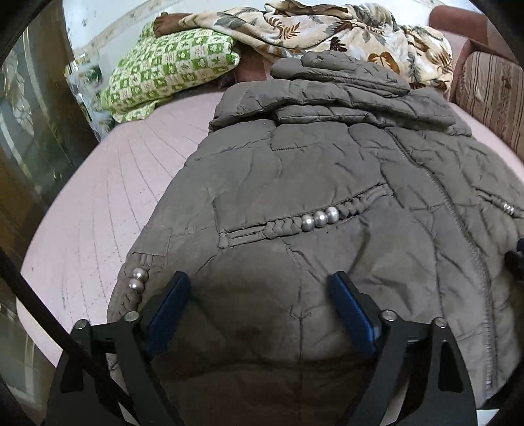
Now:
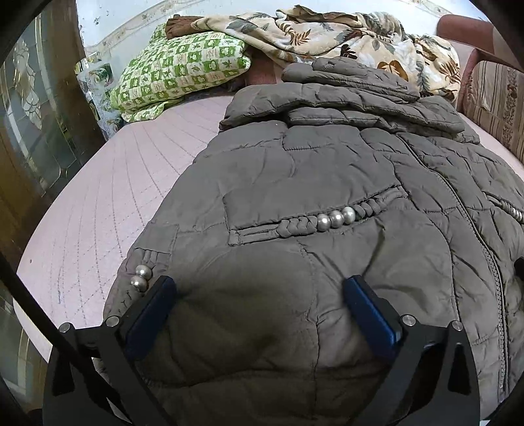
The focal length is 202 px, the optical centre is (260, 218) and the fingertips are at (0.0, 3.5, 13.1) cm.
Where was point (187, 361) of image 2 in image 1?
[182, 355]
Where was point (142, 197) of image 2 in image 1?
[137, 201]
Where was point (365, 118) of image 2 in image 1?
[354, 114]
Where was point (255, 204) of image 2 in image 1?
[243, 208]
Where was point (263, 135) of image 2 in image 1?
[251, 135]
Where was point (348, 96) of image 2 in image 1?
[336, 93]
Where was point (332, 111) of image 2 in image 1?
[320, 108]
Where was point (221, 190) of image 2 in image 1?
[211, 194]
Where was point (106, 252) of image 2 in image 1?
[106, 256]
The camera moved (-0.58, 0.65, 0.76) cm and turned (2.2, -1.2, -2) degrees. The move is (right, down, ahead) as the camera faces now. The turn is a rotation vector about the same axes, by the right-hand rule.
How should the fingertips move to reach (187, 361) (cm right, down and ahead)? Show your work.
In image 1: (182, 355)
Lens distortion: too large to triangulate
Estimated depth ≈ 7.6 cm
Right of the camera ≈ -3.6 cm
Down from the camera ≈ 7.0 cm
Offset = (right, down, depth) - fingertips = (-3.6, 7.0, 7.6) - (0.0, 3.5, 13.1) = (-3.6, 3.5, -5.5) cm
Is that point where the fingertips would close? no
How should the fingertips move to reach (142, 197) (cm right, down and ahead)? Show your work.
In image 1: (137, 201)
Lens distortion: too large to triangulate
Estimated depth ≈ 22.2 cm
Right of the camera ≈ -14.8 cm
Down from the camera ≈ -2.6 cm
Offset = (right, down, depth) - fingertips = (-14.8, -2.6, 22.2) - (0.0, 3.5, 13.1) = (-14.8, -6.1, 9.1) cm
Is that point where the fingertips would close? no
